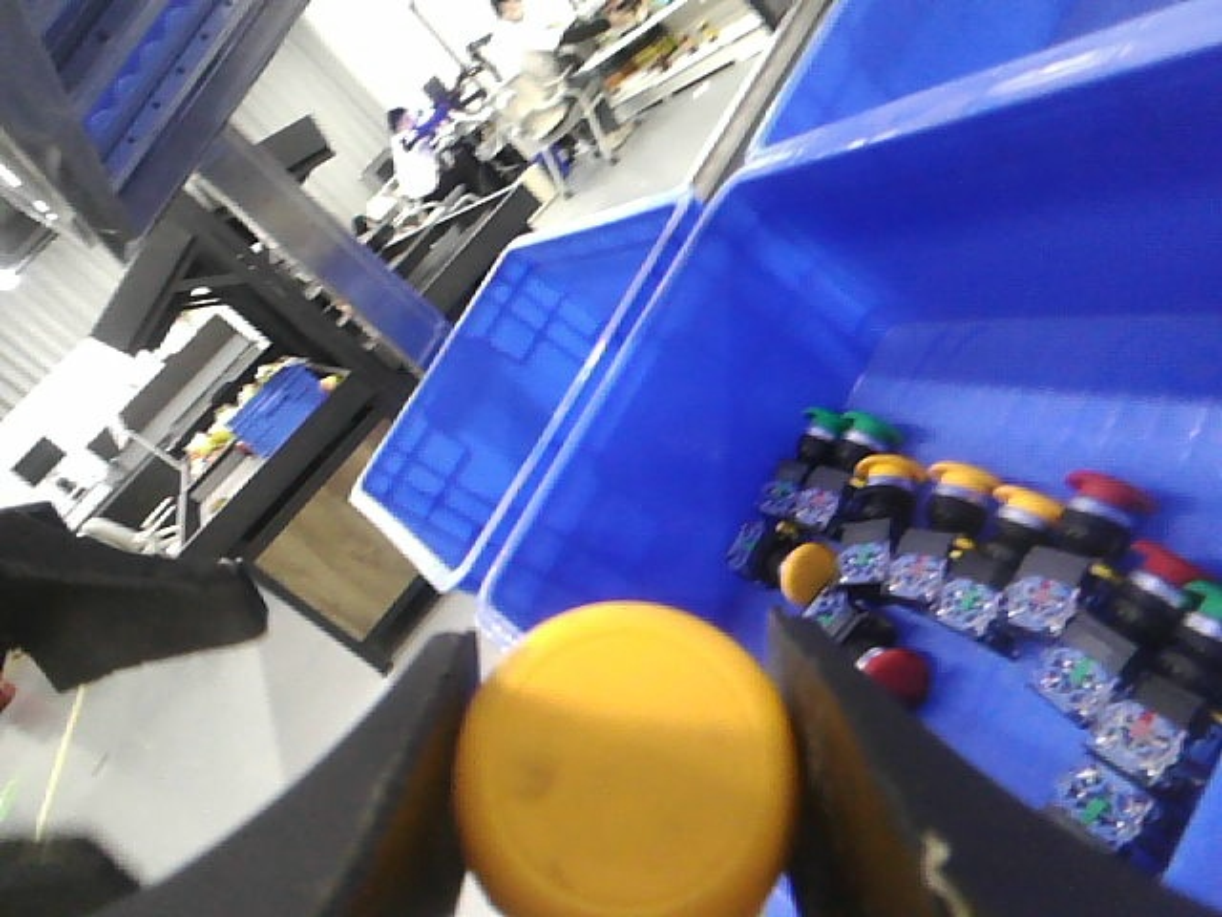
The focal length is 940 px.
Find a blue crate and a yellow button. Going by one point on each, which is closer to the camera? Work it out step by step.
Blue crate: at (478, 434), depth ≈ 99.8 cm
Yellow button: at (625, 772), depth ≈ 9.9 cm
Comparison: 9.9 < 99.8
Closer: yellow button
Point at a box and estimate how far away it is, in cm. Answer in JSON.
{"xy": [875, 52], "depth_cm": 62.9}
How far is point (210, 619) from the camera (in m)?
0.23
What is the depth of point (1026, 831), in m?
0.07
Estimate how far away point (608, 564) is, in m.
0.58
